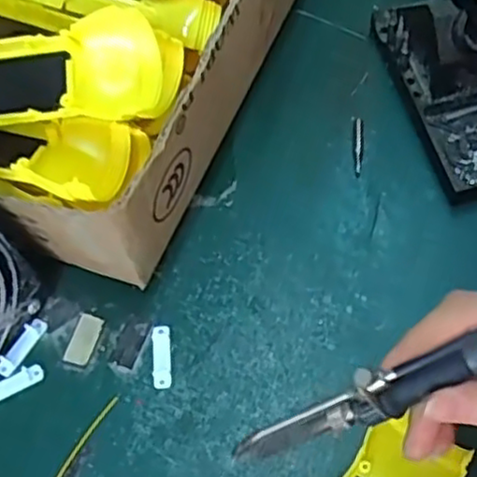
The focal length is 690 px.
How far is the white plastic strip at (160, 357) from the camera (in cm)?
39.8
